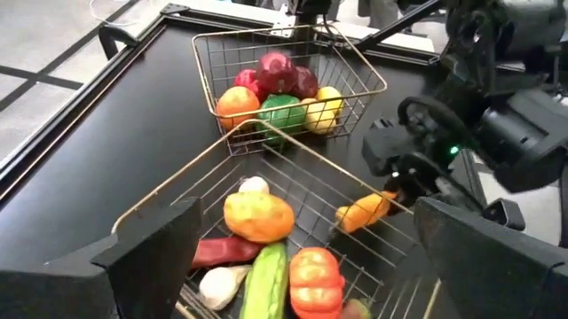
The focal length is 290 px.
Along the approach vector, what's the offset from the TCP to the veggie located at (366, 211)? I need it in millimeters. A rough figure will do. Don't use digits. two hundred forty-one millimetres
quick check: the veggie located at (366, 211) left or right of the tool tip right
